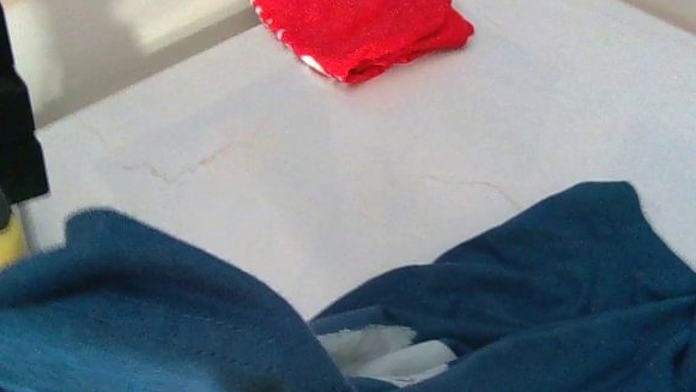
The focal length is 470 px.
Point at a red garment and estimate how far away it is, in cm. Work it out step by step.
Position in the image: (351, 28)
Opposite edges: (272, 31), (472, 31)
Apparent span = 472 − 272 = 200 px
Physical span ≈ 24.6 cm
Distance from the camera = focal length × physical span / apparent span = 470 × 24.6 / 200 = 57.8 cm
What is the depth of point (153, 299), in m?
0.089
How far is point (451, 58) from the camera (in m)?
0.534
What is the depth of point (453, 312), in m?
0.352
